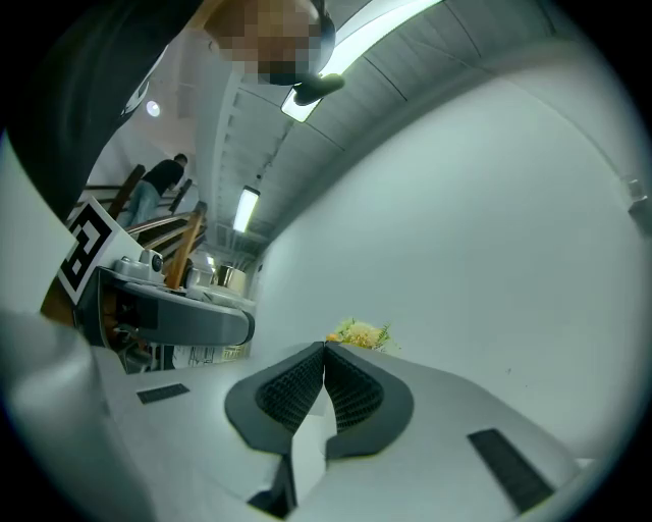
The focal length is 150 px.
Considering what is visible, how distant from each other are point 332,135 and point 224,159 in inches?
54.77

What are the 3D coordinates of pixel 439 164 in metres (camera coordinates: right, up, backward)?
(0.469, 0.407, -0.493)

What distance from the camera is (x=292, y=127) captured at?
1.14 meters

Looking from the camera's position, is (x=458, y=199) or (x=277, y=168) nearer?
(x=458, y=199)

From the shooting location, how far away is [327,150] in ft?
4.43

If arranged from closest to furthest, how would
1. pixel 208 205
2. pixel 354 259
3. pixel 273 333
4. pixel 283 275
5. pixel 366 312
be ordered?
1. pixel 366 312
2. pixel 354 259
3. pixel 273 333
4. pixel 283 275
5. pixel 208 205

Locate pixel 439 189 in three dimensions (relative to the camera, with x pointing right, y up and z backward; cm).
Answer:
(42.9, 27.9, -47.8)

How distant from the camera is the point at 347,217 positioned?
93.9 cm

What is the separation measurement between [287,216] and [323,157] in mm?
1193

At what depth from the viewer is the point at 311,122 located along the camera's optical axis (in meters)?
1.08

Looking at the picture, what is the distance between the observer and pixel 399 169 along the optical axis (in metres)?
0.68

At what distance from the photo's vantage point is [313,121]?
1.07 metres

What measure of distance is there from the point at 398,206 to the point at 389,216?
6.2 centimetres

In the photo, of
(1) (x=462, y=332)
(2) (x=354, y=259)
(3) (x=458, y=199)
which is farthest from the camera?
(2) (x=354, y=259)

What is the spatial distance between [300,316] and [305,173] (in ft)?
5.24

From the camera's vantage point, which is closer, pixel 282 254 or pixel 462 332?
pixel 462 332

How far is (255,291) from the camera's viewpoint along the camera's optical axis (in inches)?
106.15

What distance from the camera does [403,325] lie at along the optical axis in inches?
18.20

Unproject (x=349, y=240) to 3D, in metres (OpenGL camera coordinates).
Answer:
(0.127, 0.123, -0.852)

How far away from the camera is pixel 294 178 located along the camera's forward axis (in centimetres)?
179.8

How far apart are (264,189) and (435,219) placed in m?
2.22

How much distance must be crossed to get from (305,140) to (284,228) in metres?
1.29

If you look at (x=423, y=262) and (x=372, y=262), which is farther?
(x=372, y=262)
